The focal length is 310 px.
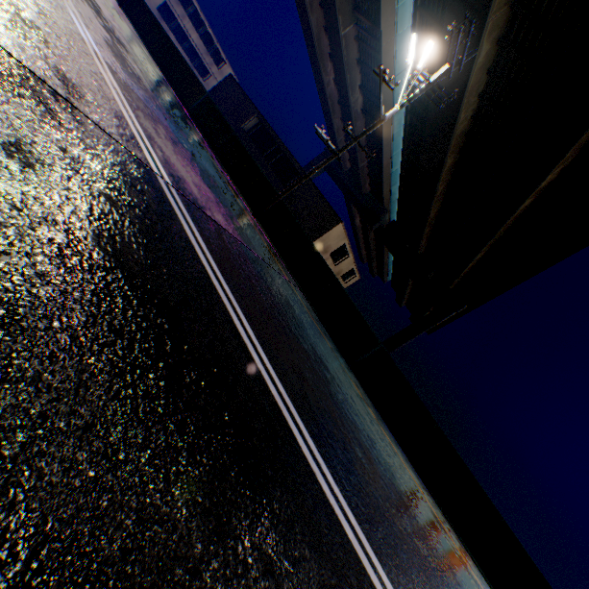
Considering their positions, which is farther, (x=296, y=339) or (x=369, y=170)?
(x=369, y=170)

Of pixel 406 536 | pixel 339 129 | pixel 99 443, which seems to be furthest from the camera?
pixel 339 129

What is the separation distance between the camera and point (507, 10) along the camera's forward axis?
14763mm

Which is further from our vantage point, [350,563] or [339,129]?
[339,129]

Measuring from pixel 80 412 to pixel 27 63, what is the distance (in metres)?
3.29

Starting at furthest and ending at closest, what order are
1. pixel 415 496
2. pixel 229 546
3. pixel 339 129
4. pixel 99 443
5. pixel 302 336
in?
pixel 339 129 > pixel 415 496 > pixel 302 336 > pixel 229 546 > pixel 99 443

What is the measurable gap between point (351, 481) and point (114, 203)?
12.5 feet

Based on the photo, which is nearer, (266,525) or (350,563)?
(266,525)

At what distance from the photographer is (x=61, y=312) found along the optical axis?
1429 mm

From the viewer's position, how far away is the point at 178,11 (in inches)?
1622

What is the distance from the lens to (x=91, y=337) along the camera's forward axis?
1500mm

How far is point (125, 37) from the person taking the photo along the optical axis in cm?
1076

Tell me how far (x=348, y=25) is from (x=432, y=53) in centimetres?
798

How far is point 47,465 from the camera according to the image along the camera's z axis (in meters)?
1.01

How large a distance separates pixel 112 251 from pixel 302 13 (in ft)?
119

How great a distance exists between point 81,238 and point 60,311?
0.67m

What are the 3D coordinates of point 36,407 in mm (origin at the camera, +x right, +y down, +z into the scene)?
(-931, 408, 1086)

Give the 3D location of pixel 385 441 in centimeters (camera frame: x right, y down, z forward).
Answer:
(227, 367, 765)

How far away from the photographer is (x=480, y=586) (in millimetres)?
7099

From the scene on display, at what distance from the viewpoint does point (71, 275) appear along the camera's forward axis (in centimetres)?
164

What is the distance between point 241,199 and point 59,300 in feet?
38.9

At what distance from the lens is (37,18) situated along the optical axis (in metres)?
3.72

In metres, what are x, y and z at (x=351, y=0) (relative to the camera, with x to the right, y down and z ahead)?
(4.14, -21.62, 23.01)
